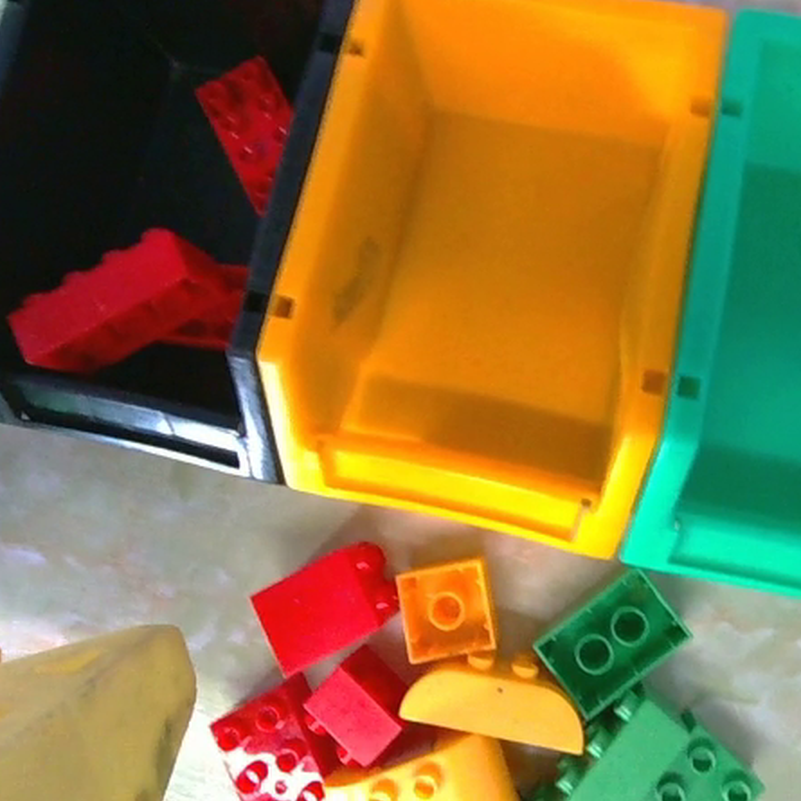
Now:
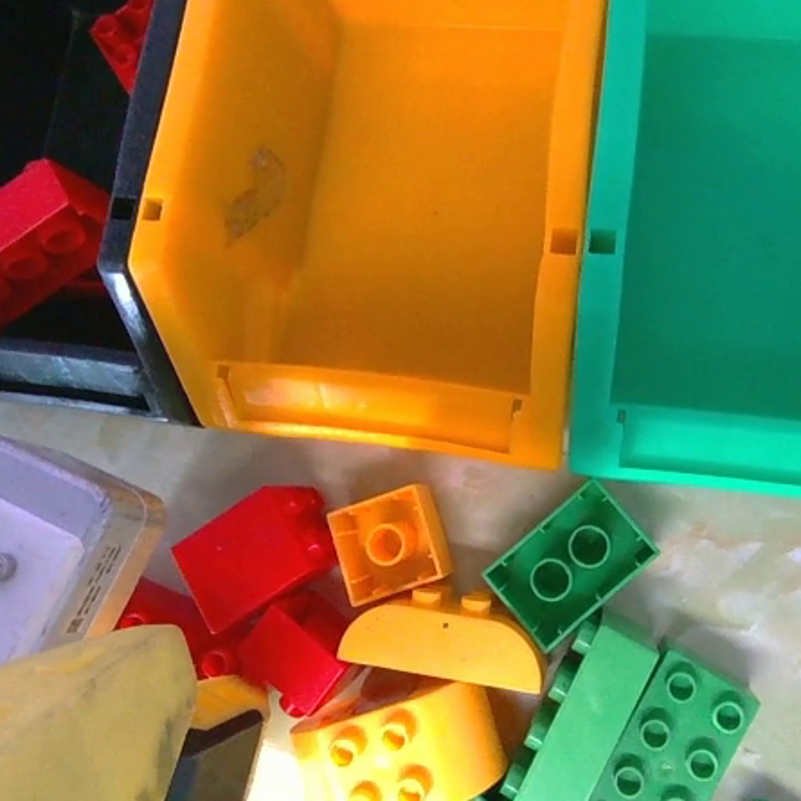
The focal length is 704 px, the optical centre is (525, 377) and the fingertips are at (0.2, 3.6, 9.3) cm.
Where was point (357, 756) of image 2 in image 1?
out of view
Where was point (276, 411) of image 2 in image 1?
[362, 482]
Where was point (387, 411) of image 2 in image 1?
[466, 493]
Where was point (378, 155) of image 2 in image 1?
[459, 242]
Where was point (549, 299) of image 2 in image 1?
[634, 428]
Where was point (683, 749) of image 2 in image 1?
out of view
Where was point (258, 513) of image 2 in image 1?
[335, 572]
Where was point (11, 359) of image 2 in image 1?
[111, 407]
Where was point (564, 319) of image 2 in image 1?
[645, 446]
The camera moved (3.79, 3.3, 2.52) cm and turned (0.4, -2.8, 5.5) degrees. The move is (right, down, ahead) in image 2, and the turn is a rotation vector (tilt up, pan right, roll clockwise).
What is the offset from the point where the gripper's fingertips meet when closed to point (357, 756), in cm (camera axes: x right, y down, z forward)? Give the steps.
Same point in image 1: out of view, so can't triangulate
Estimated depth ≈ 20.0 cm
Right of the camera = (x − centre x) × depth ÷ focal length = (357 − 525) × 20.0 ÷ 704 = -4.8 cm
Down from the camera = (y − centre y) × depth ÷ focal length = (756 − 377) × 20.0 ÷ 704 = 10.8 cm
From the fingertips = (right, down, depth) − fingertips = (-4.8, 10.8, 20.0) − (0.2, 3.6, 9.3) = (-5.0, 7.2, 10.7) cm
Would closing now pinch that exact spot? no
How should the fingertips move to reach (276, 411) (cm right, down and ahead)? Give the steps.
Same point in image 1: (362, 482)
Lens distortion: small
Without the rotation = (362, 482) rotated by (-0.4, 2.8, -5.5) degrees = (409, 499)
Shift in x = 409 − 276 = 133 px
Pixels from centre = 409 − 525 = -116 px
Depth = (focal length × move right − pixels from centre × move ahead) ÷ shift = (704 × 3.79 − (-116) × 2.52) ÷ 133 = (2668.16 − (-292.32)) ÷ 133 = 2960.48 ÷ 133 = 22.3 cm
Right of the camera = (x − centre x) × depth ÷ focal length = (276 − 525) × 22.3 ÷ 704 = -7.9 cm
Down from the camera = (y − centre y) × depth ÷ focal length = (411 − 377) × 22.3 ÷ 704 = 1.1 cm
From the fingertips = (right, down, depth) − fingertips = (-7.9, 1.1, 22.3) − (0.2, 3.6, 9.3) = (-8.1, -2.5, 13.0) cm
Would closing now pinch that exact spot? no
